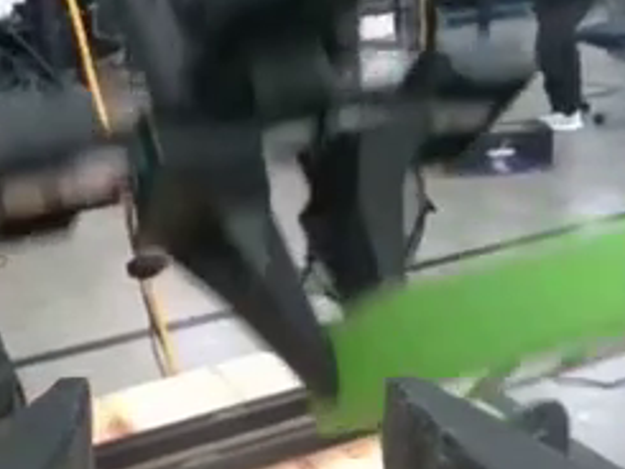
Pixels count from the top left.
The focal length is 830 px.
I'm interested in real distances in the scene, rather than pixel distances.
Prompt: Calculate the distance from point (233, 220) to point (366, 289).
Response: 48 millimeters

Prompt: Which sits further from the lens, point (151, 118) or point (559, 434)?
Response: point (559, 434)

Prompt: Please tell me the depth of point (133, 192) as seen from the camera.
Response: 238 millimeters

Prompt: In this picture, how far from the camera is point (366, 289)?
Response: 255 millimeters

